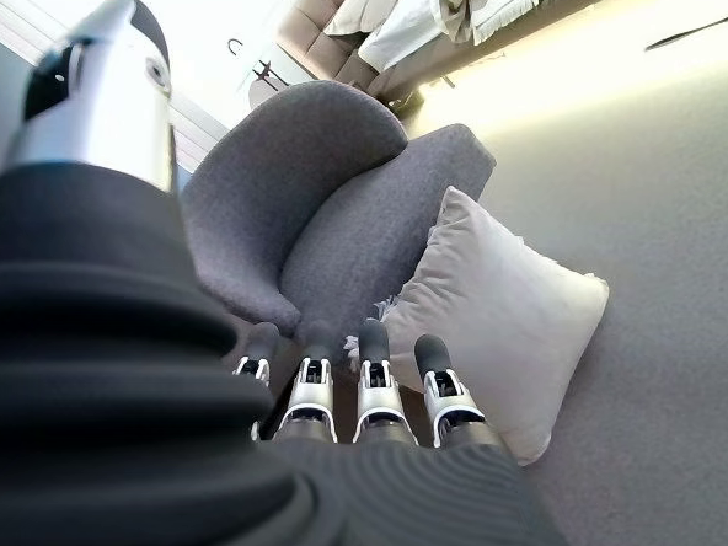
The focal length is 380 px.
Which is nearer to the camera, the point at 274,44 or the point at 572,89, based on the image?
the point at 572,89

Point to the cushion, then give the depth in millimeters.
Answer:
(499,314), 699 millimeters

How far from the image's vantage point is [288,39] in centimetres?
223.0

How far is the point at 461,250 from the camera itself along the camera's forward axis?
721 millimetres

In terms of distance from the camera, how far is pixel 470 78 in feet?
5.715

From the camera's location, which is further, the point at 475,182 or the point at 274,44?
the point at 274,44

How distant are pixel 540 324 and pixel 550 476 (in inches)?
10.57

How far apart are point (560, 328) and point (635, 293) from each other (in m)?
0.198

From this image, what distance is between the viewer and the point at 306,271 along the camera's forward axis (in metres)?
1.004

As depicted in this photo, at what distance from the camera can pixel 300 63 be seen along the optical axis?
89.78 inches

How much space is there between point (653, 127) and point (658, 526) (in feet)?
2.783

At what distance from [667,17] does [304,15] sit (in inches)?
72.74

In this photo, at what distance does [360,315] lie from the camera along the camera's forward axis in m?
0.770

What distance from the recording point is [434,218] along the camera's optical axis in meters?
0.850

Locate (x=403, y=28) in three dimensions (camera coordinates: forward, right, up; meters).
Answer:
(1.894, 0.192, 1.217)

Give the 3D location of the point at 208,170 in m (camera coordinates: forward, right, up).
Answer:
(1.195, -0.506, 0.335)

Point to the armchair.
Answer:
(325, 215)

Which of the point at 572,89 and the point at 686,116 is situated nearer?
the point at 686,116

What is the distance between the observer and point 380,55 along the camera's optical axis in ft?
7.139
